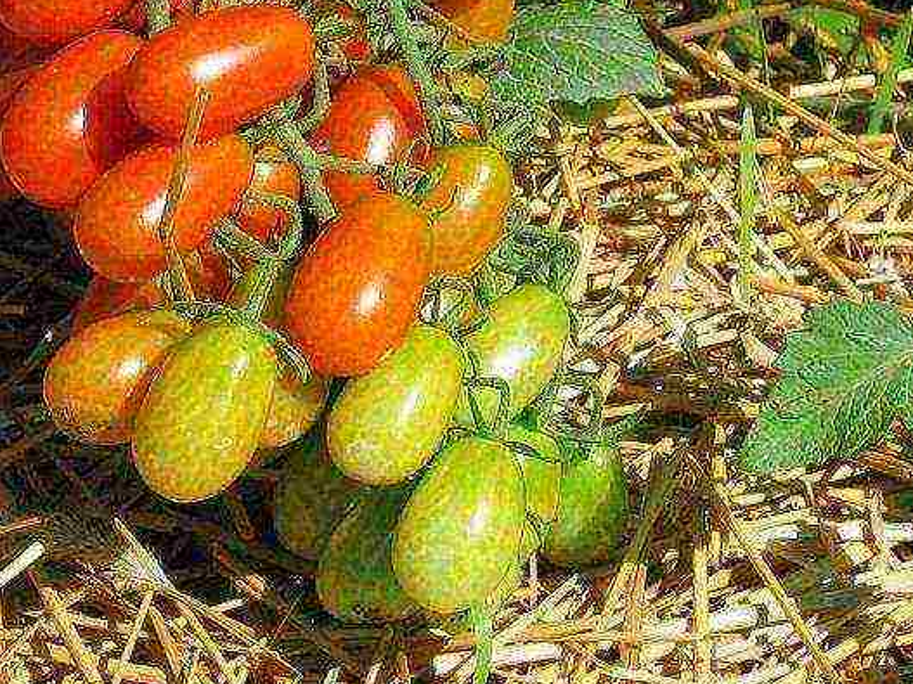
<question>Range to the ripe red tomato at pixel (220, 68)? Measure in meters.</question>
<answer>0.571 m</answer>
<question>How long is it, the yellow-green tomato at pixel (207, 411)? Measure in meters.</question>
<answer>0.039 m</answer>
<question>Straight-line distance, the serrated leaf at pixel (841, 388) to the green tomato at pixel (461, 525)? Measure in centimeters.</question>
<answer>10.3 cm</answer>
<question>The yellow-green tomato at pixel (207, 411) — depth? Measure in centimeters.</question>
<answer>57.7 cm</answer>
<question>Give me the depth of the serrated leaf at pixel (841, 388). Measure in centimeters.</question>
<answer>64.3 cm</answer>
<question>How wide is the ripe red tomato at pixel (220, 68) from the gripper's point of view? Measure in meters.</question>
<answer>0.023 m</answer>
